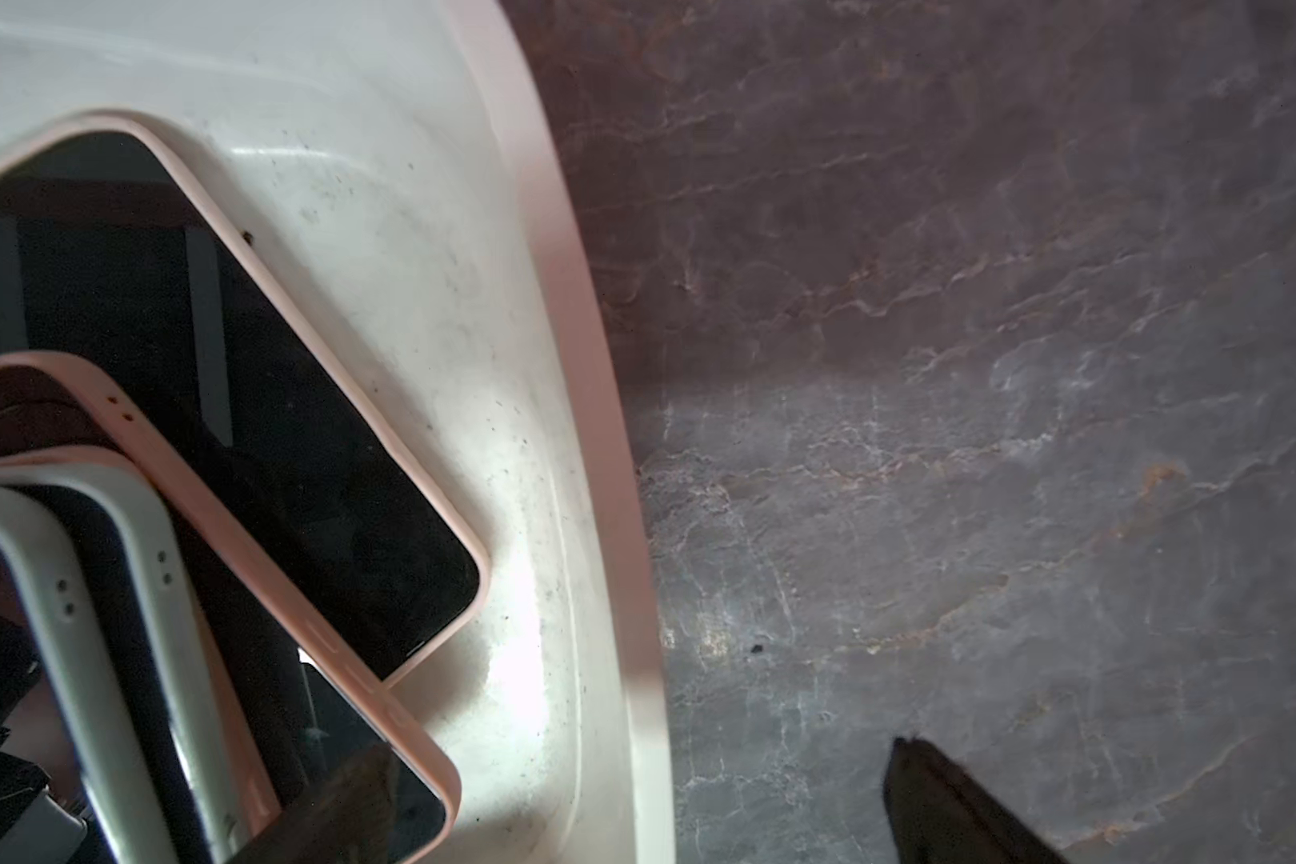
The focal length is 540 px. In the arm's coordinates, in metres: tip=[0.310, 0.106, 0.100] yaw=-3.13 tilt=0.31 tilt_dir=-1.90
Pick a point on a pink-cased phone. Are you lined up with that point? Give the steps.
Pink-cased phone: pixel (27, 378)
Going straight down, the gripper lands at: (608, 585)
Error right in the image ≈ -0.128 m
Error up in the image ≈ 0.064 m
Image right, in the arm's axes = (cos(yaw), sin(yaw)) = (cos(-3.13), sin(-3.13)) = (-1.000, -0.012)
Image up, in the arm's axes = (-sin(yaw), cos(yaw)) = (0.012, -1.000)
Move = error right · image right + error up · image up = -0.128 · (-1.000, -0.012) + 0.064 · (0.012, -1.000) = (0.129, -0.062) m
Goal = tip + move = (0.310, 0.106) + (0.129, -0.062) = (0.439, 0.044) m
Distance to move = √(0.129² + (-0.062)²) = 0.143 m
Lined up (within 0.02 m)? 0.143 ≥ 0.02, so no
